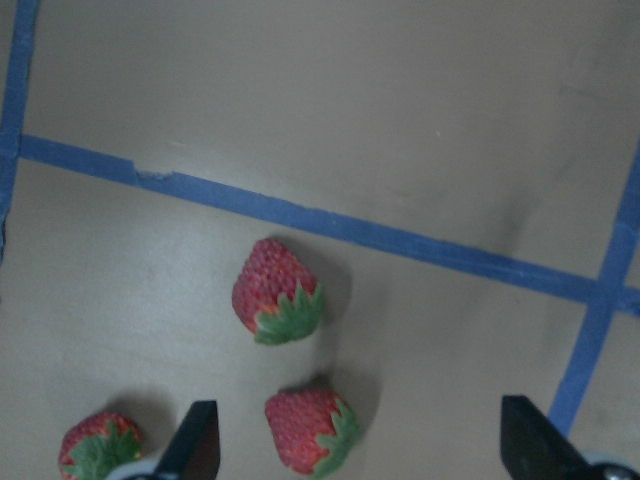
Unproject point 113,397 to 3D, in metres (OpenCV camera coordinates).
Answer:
(-0.089, 0.067, 0.198)

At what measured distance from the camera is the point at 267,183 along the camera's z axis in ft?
0.596

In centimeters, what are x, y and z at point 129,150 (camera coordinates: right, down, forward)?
(-7.6, -3.6, 18.5)

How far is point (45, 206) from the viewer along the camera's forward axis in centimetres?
19.1

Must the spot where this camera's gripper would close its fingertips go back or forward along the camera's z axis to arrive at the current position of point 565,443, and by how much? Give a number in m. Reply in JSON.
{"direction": "back", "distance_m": 0.046}

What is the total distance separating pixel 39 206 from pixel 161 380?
0.289ft

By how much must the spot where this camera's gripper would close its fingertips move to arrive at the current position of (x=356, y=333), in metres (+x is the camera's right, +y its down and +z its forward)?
(0.002, -0.021, 0.025)

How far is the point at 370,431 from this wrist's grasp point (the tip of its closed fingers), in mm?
36

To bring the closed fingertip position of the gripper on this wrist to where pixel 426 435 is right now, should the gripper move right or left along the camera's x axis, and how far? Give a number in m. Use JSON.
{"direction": "right", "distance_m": 0.030}

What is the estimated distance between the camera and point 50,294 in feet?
0.639

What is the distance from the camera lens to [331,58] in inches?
6.86

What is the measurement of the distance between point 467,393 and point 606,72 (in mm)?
130

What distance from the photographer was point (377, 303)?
18.3 centimetres

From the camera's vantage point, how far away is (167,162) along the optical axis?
18.4 centimetres

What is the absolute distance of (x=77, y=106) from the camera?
18.5cm

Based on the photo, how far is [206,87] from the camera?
0.180 m

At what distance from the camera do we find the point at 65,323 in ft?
0.642

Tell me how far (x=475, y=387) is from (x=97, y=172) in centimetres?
17.4

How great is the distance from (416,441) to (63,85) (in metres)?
0.202

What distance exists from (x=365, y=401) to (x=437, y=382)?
0.030 metres

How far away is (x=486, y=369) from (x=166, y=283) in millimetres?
133

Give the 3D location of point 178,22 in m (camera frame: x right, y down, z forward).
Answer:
(-0.055, -0.084, 0.178)
